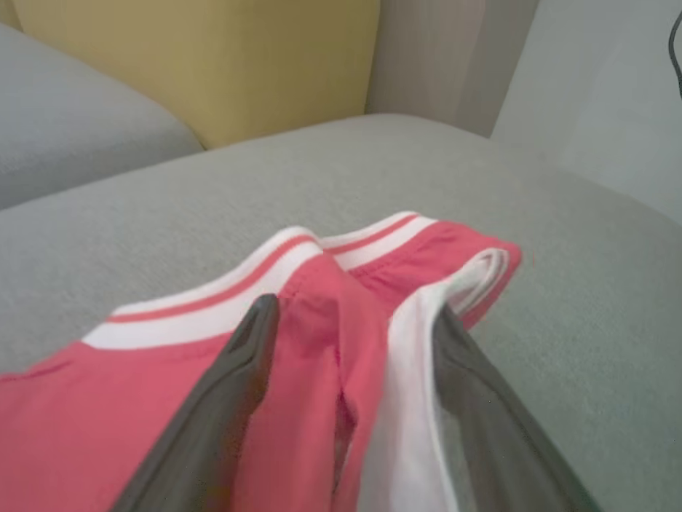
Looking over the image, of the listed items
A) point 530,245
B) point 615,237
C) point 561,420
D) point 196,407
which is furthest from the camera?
point 615,237

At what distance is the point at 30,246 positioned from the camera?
234 millimetres

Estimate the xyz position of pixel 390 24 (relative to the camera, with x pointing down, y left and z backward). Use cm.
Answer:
(-41.0, -8.8, -63.8)

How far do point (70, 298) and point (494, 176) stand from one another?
1.398 feet

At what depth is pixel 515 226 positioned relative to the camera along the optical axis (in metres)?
0.34

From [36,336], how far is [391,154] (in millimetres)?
377

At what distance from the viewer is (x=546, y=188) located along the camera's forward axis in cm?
42.7

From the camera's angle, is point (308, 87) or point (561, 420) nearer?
point (561, 420)

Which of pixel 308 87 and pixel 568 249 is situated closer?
pixel 568 249

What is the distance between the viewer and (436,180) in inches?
15.41

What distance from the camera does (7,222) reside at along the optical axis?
257 millimetres

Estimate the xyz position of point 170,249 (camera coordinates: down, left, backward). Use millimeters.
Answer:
(-4, 114, -240)

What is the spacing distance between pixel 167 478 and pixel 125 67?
814mm

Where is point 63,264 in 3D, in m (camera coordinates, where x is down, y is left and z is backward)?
(0.005, 0.173, -0.219)

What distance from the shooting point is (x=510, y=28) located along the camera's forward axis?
62.5 centimetres

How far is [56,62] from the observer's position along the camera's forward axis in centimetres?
71.4

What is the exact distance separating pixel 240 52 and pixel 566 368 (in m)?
0.52

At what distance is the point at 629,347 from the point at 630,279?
3.44 inches

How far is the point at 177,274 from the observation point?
22.0cm

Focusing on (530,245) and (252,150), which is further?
(252,150)

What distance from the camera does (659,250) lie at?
1.115 ft

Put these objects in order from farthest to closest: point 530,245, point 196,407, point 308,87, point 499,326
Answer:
point 308,87, point 530,245, point 499,326, point 196,407

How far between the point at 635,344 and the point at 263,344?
0.921 feet
